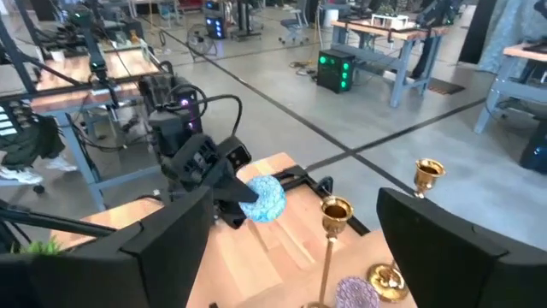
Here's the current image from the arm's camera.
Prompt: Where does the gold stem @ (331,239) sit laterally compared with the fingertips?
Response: Right: 5.2 centimeters.

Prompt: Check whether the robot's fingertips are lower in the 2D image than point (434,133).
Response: Yes.

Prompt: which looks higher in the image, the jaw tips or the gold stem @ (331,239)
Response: The jaw tips.

